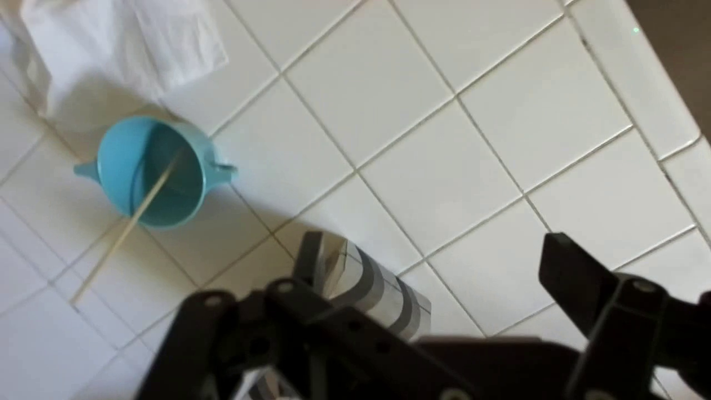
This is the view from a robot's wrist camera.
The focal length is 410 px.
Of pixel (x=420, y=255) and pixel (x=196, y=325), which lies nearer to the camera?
pixel (x=196, y=325)
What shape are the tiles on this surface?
Most of the tiles are square.
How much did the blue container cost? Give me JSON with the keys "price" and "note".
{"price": null, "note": "The photo can't show what it cost, so I can't tell."}
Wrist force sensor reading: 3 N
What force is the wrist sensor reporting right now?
The wrist force sensor reports 3 N.
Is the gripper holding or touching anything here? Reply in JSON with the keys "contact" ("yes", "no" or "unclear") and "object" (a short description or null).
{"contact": "unclear", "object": "something with a white, grey and black striped pattern next to the left finger"}
